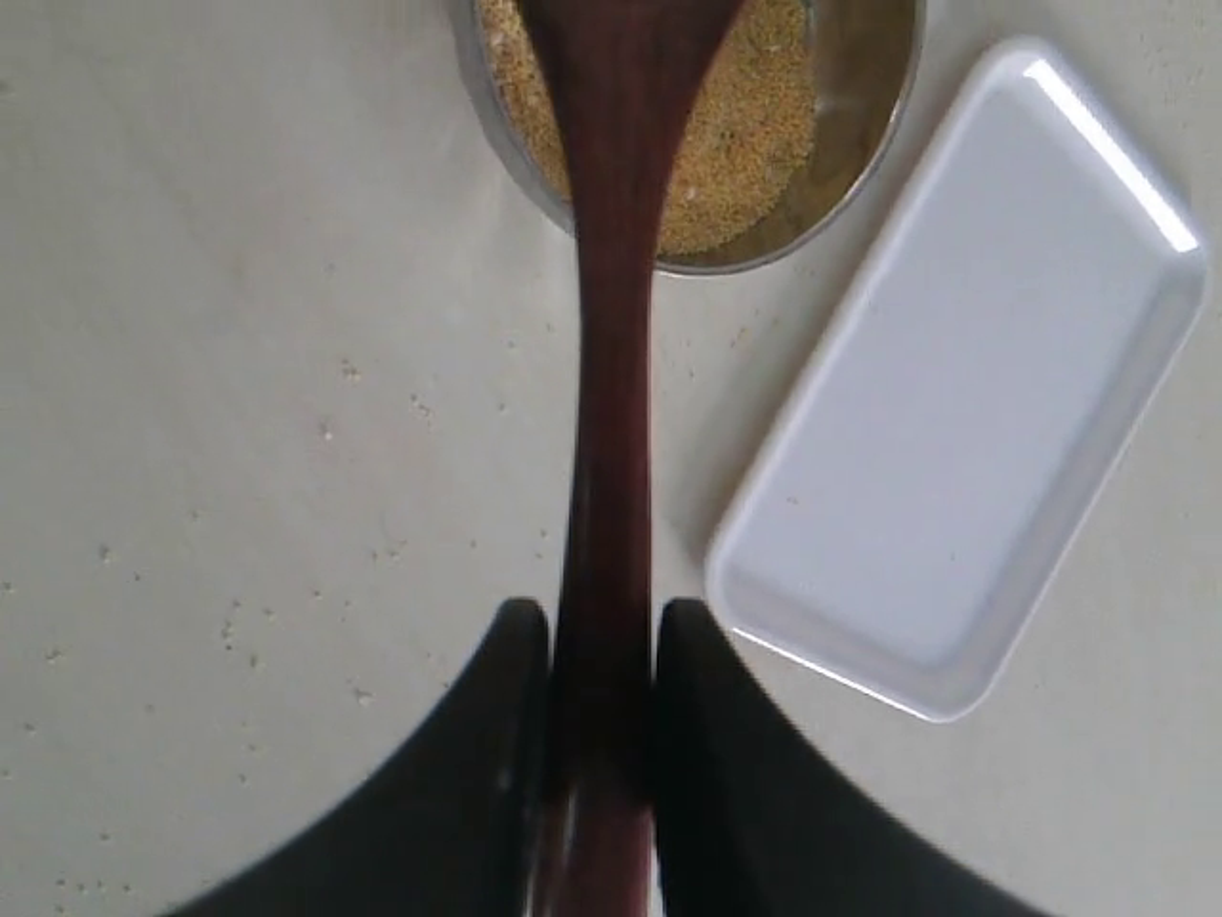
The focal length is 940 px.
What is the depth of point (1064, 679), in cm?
50.1
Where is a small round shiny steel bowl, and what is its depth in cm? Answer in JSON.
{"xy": [867, 39], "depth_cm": 27.9}
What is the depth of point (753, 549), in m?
0.379
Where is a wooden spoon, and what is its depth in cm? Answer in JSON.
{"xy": [625, 62], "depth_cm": 11.5}
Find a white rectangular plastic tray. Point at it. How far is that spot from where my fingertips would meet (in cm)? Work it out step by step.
Where the fingertips would meet: at (602, 668), depth ≈ 12.0 cm
White rectangular plastic tray: at (1016, 316), depth ≈ 41.4 cm
Ahead = object depth − fingertip depth = 41.4 − 12.0 = 29.4 cm
Right of the fingertips ≈ 18.0 cm
Down from the fingertips ≈ -7.7 cm
Straight-line distance = √(ahead² + right² + down²) = √(29.4² + 18.0² + (-7.7)²) = 35.3 cm
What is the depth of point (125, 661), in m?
0.282
